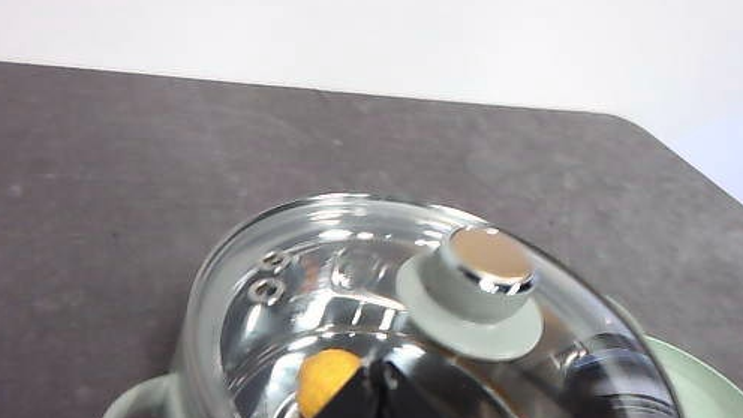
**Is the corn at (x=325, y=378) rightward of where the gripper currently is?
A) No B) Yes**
A) No

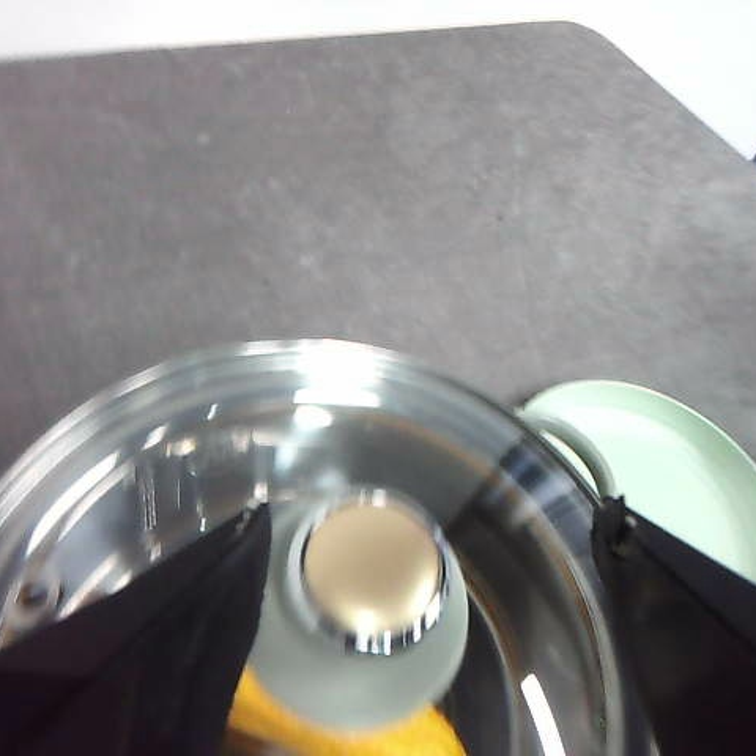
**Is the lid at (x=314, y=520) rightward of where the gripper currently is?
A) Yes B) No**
B) No

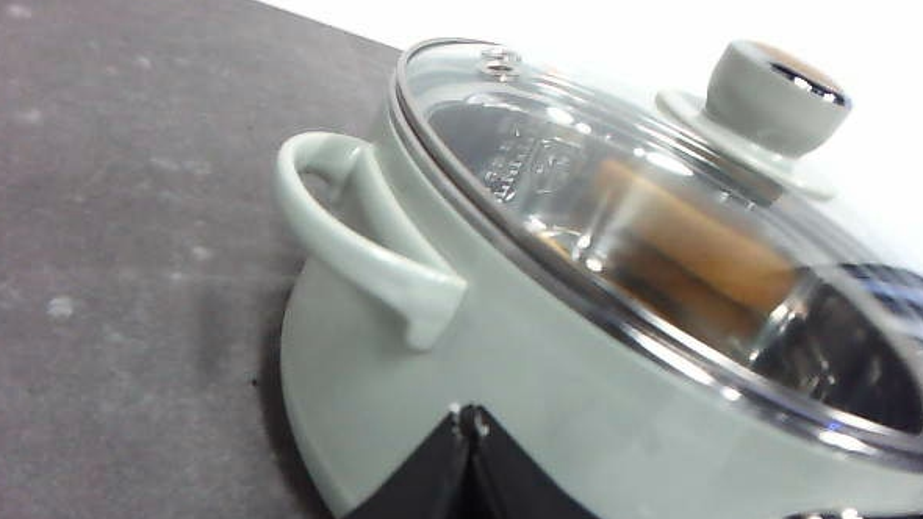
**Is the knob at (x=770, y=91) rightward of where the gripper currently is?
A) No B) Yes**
B) Yes

